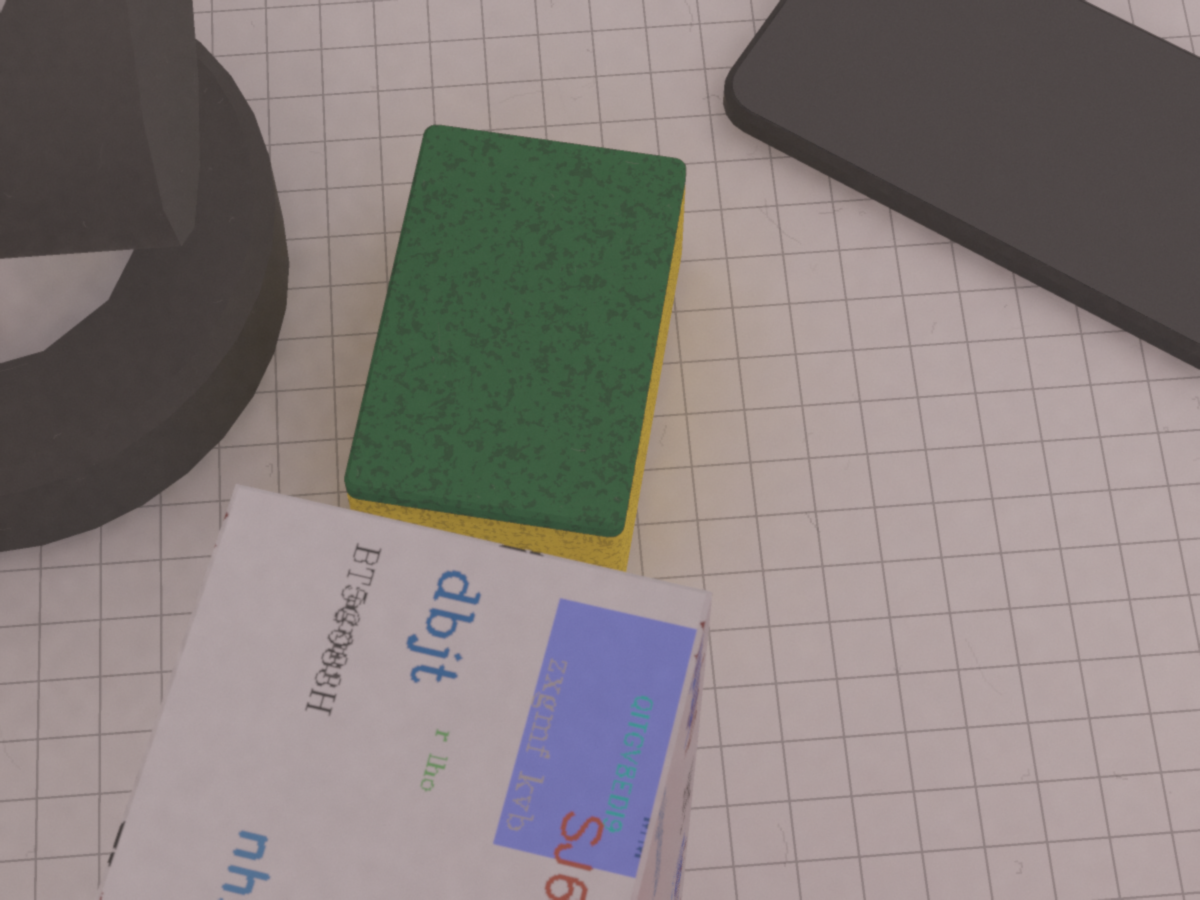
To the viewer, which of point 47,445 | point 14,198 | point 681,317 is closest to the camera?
point 14,198

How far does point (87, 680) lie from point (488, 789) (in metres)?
0.21

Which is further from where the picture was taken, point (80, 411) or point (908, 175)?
point (908, 175)

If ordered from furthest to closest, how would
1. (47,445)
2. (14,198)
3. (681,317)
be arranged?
(681,317), (47,445), (14,198)

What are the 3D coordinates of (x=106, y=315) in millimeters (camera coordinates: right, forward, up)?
(-103, 530, 28)

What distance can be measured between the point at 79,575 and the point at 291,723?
213 millimetres

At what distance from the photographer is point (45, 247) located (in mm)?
467

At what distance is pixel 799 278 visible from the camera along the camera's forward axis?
573 mm

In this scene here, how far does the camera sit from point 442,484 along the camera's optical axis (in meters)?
0.51

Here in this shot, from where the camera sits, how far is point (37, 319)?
0.52 meters

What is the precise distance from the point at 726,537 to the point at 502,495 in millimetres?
61

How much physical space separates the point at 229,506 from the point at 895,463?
9.02 inches

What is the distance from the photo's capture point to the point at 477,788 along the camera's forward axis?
0.34 m

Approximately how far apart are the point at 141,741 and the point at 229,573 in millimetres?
186

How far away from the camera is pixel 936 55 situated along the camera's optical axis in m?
0.59

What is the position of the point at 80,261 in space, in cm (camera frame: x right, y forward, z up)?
(-10.5, 51.3, 3.8)

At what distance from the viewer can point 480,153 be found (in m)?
0.54

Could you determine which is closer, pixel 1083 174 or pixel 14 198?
pixel 14 198

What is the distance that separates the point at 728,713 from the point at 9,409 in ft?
0.53

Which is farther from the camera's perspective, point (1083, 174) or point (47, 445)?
point (1083, 174)

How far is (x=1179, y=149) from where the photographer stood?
0.58m

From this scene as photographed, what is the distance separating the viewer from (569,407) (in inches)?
20.34

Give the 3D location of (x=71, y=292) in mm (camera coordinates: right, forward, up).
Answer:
(-108, 518, 32)
